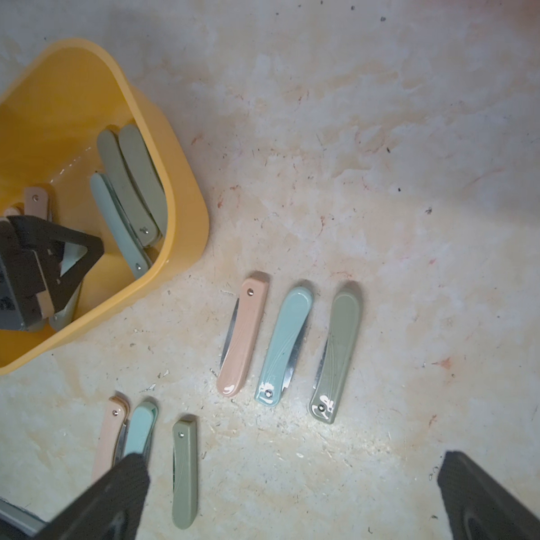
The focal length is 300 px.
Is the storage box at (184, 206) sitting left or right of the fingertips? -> left
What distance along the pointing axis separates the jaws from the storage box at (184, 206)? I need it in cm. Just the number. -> 14.2
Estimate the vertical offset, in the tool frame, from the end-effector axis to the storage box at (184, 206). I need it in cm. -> 4.1 up
